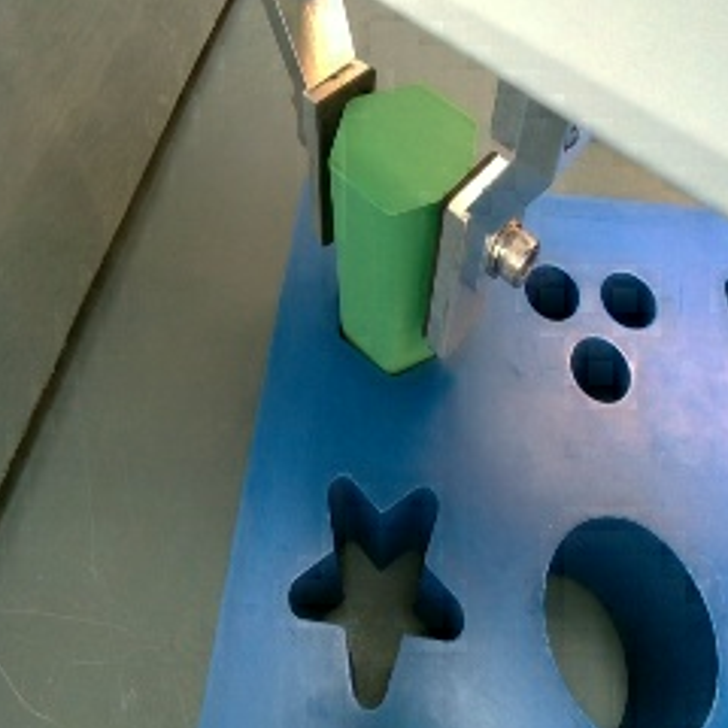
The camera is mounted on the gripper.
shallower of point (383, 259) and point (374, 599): Point (383, 259)
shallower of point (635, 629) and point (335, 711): Point (335, 711)
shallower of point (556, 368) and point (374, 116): Point (374, 116)
